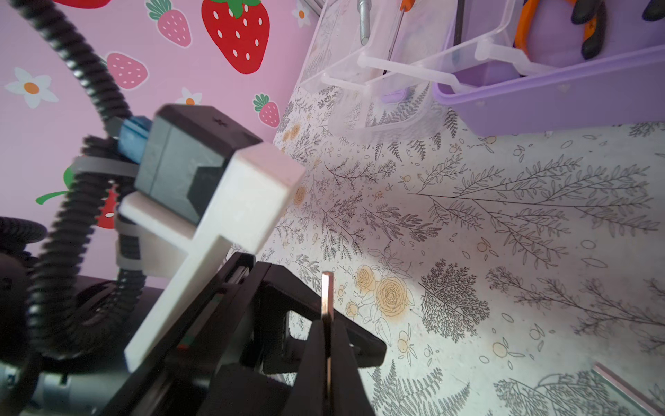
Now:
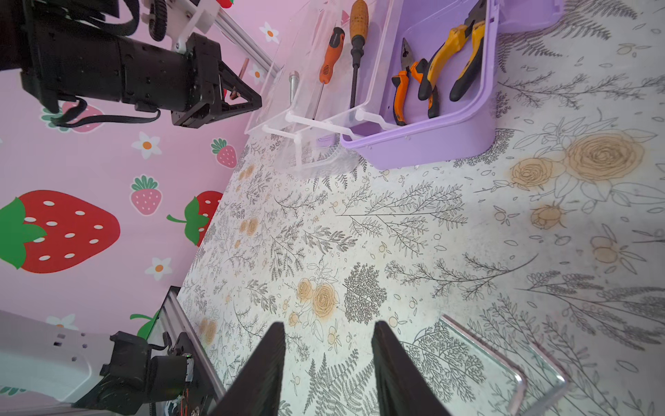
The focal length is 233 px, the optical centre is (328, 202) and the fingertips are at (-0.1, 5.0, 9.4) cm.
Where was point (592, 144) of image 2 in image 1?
out of view
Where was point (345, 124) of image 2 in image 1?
[445, 69]
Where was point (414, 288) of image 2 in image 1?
[540, 312]
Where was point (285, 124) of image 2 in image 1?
[353, 71]
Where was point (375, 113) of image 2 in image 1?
[510, 47]
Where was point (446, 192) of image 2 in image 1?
[610, 177]
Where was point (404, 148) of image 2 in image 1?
[546, 104]
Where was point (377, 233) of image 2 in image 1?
[474, 224]
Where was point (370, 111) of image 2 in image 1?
[501, 44]
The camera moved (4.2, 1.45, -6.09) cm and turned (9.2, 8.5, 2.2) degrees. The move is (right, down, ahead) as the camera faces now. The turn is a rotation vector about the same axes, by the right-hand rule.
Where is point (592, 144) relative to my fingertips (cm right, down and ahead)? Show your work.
Same point in image 1: out of view, so can't triangulate
Depth ≈ 18.3 cm
Right of the camera ≈ 20.8 cm
Down from the camera ≈ -4.3 cm
Offset = (right, down, depth) − fingertips = (20.8, -4.3, 18.3) − (-0.1, 5.0, 9.4) = (20.9, -9.3, 8.9) cm
Is that point where the fingertips would close? no
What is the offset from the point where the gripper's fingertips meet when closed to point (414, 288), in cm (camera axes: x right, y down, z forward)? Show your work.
Same point in image 1: (540, 312)
Lens distortion: small
Corrected for the turn = (540, 312) rotated by (-9.2, -8.5, -2.2) degrees = (503, 337)
Disparity in x = 503 − 414 = 89 px
Pixels from centre = 503 − 328 = 175 px
Depth = (focal length × move right − pixels from centre × move ahead) / disparity = (233 × 4.2 − 175 × (-6.09)) / 89 = (978.6 − (-1065.75)) / 89 = 2044.35 / 89 = 23.0 cm
Right of the camera ≈ 8.5 cm
Down from the camera ≈ 7.9 cm
Offset = (right, down, depth) − fingertips = (8.5, 7.9, 23.0) − (-0.1, 5.0, 9.4) = (8.6, 2.9, 13.6) cm
Is that point where the fingertips would close? no
